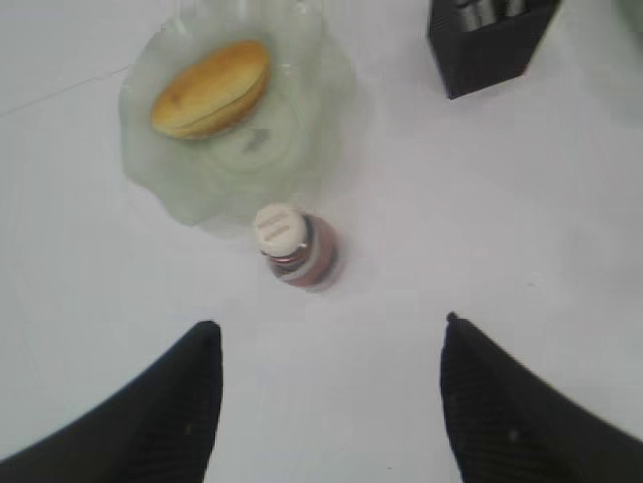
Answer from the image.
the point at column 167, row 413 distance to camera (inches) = 3.3
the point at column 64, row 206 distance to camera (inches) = 20.1
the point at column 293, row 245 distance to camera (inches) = 11.8
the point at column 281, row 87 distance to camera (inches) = 19.4
